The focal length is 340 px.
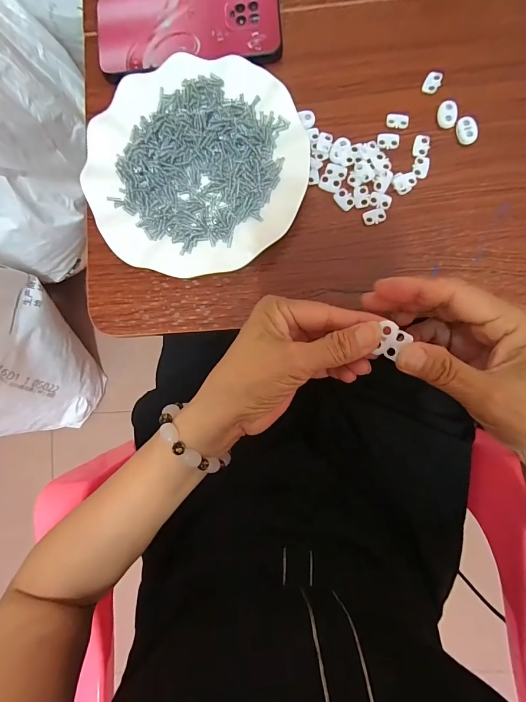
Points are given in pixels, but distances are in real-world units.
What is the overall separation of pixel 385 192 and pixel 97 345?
0.726m

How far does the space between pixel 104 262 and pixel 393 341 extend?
25.6 cm

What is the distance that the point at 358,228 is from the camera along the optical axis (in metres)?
0.297

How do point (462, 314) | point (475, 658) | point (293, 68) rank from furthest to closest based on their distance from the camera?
point (475, 658)
point (293, 68)
point (462, 314)

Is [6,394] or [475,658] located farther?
[6,394]

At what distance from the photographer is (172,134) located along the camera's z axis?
0.977 feet

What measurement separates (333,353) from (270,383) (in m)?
0.043

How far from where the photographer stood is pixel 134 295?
12.22 inches

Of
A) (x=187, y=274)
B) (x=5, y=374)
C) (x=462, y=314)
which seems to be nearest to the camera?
(x=462, y=314)

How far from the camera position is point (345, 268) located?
0.295 meters

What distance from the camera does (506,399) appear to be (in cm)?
18.9

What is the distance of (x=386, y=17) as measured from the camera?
0.308 m

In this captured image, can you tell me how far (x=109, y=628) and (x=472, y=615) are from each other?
525 millimetres

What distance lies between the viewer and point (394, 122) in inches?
11.75

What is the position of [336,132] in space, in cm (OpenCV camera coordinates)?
(6.5, -19.2, 30.3)

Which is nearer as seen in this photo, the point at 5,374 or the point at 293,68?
the point at 293,68

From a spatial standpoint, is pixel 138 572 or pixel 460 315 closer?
pixel 460 315

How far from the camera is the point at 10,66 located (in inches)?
18.55

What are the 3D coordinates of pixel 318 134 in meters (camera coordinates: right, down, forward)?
(0.048, -0.190, 0.303)

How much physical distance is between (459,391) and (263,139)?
0.823ft

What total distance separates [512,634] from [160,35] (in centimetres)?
65.1

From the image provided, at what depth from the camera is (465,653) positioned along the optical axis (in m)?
0.516

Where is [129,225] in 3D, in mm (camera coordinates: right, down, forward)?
(-114, -107, 293)
